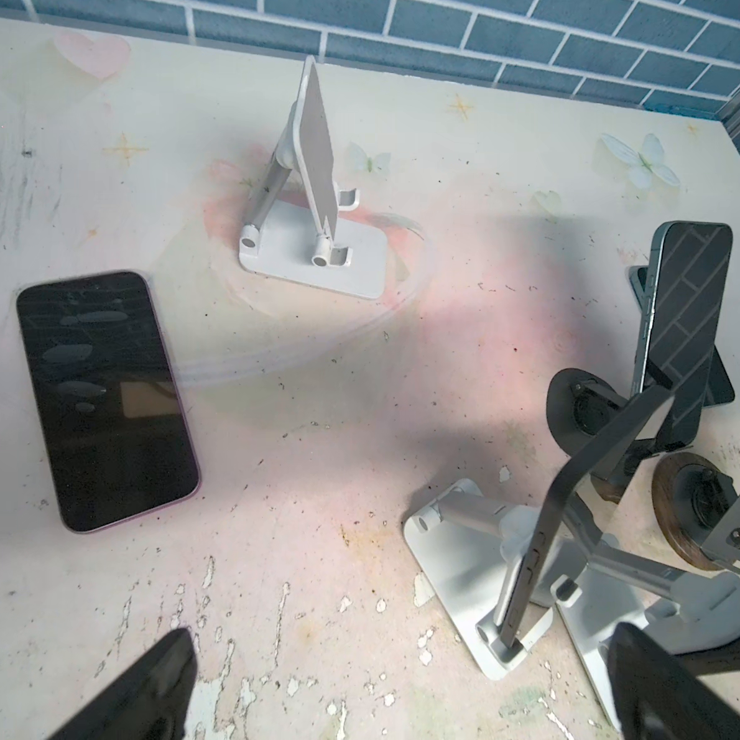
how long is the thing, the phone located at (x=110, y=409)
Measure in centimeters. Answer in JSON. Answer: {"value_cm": 14.8}
